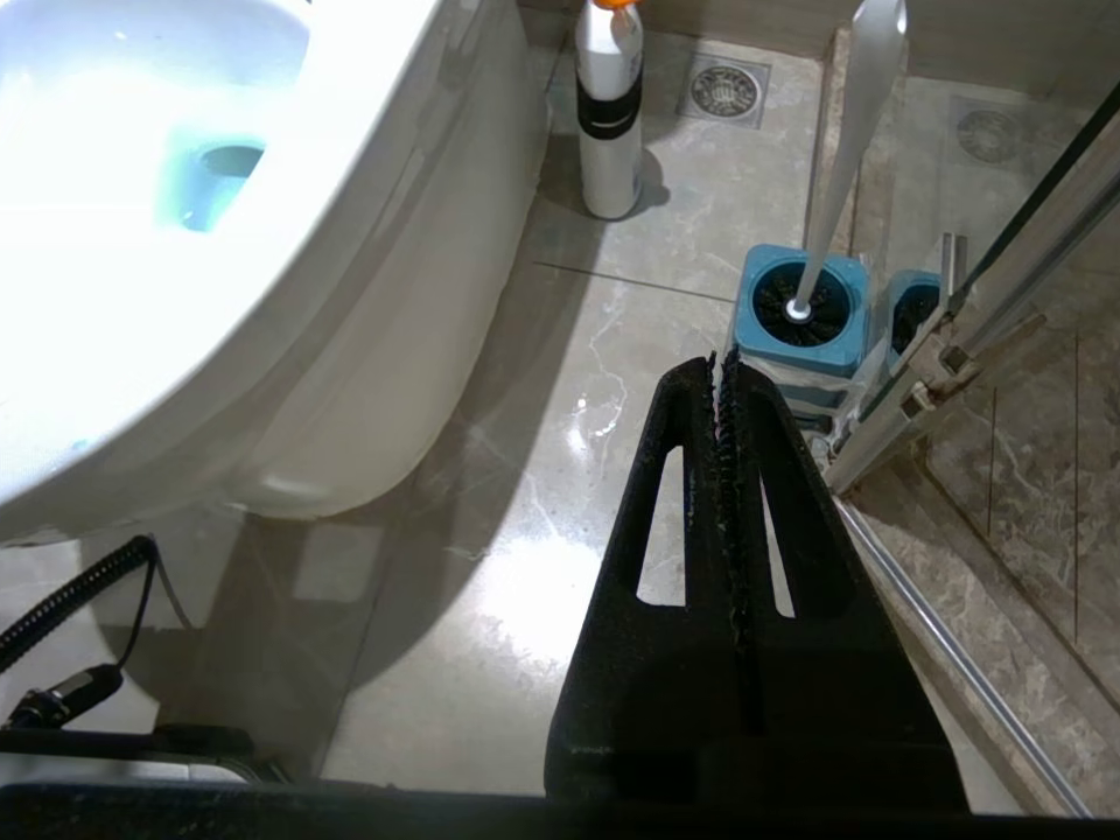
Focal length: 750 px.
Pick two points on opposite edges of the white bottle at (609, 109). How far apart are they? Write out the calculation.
Physical size ≈ 5.6 cm
Edges: (578, 109), (639, 109)
Size in pixels = 639 - 578 = 61 px
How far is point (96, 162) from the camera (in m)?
0.524
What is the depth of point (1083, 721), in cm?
61.8
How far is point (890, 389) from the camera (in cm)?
51.1
